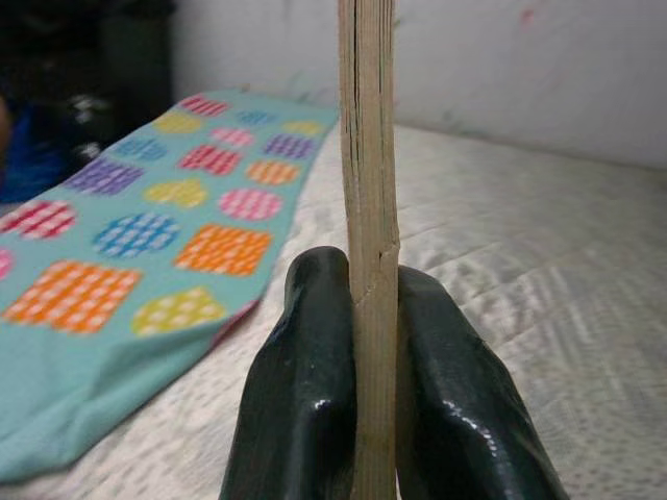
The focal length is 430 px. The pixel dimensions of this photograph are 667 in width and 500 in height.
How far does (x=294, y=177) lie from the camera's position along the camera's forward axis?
100.9 cm

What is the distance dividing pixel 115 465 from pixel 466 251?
667mm

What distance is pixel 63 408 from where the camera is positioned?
441mm

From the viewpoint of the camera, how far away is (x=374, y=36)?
74 millimetres

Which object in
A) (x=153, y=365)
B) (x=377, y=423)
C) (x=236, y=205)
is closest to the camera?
(x=377, y=423)

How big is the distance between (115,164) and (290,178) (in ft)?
1.284

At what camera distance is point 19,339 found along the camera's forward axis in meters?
0.525

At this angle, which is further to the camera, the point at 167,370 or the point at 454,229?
the point at 454,229

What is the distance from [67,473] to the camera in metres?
0.404

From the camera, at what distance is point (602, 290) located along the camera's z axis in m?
0.793

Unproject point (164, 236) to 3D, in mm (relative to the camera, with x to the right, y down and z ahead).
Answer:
(-307, -22, 748)

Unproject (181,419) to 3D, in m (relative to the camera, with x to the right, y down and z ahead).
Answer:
(-0.172, 0.188, 0.467)

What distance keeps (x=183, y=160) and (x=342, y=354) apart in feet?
3.376

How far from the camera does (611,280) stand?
822 mm

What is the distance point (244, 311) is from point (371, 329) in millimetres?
560

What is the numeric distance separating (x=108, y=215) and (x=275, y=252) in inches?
12.72

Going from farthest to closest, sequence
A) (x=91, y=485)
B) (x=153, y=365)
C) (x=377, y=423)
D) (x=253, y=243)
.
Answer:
(x=253, y=243) → (x=153, y=365) → (x=91, y=485) → (x=377, y=423)

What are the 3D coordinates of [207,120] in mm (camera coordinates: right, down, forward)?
(-375, -373, 1222)

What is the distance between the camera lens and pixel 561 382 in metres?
0.583

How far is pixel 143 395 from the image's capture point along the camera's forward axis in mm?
475

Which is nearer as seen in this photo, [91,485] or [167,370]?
[91,485]

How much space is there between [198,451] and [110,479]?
81 mm

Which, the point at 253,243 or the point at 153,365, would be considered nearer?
the point at 153,365
